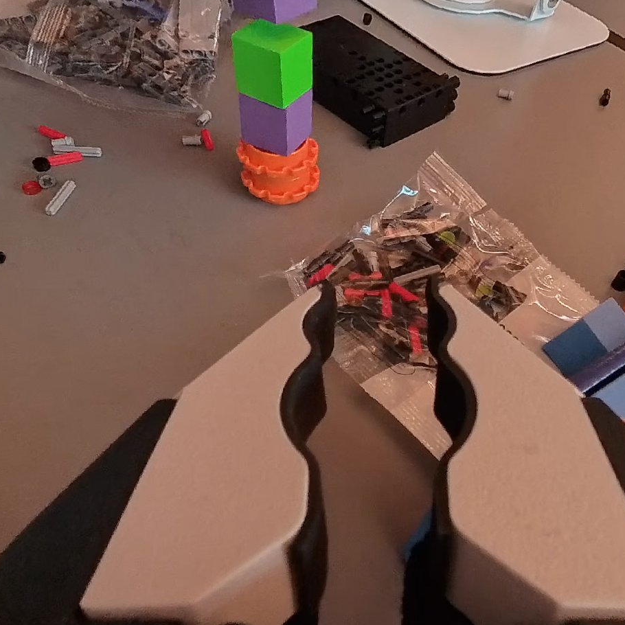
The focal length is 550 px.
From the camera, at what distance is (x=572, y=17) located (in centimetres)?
45.7

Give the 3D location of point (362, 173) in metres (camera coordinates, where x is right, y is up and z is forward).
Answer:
(0.031, 0.079, 0.317)

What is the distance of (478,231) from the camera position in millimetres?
272

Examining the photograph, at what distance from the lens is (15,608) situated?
0.214 feet

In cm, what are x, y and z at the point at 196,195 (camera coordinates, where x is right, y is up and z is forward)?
(-5.8, 6.0, 30.1)

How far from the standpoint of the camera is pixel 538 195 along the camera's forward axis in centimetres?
30.8

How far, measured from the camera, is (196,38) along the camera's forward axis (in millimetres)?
369

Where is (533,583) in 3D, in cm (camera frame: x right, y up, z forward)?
(2.6, -3.2, 6.1)

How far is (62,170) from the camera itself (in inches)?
12.28

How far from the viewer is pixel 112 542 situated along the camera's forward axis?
0.072m

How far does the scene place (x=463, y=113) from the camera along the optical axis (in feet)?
1.184

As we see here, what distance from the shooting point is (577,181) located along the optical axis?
31.7 cm
